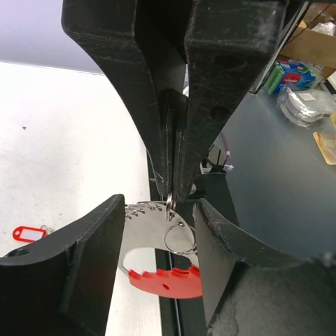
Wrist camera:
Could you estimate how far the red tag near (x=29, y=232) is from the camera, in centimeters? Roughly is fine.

40 centimeters

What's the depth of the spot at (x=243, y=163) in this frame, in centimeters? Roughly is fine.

60 centimeters

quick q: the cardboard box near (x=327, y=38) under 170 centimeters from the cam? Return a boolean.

true

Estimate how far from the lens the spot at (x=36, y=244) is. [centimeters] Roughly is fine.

8 centimeters

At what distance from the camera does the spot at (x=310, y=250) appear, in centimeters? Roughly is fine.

51 centimeters

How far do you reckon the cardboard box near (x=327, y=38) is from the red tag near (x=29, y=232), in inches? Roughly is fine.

34 inches

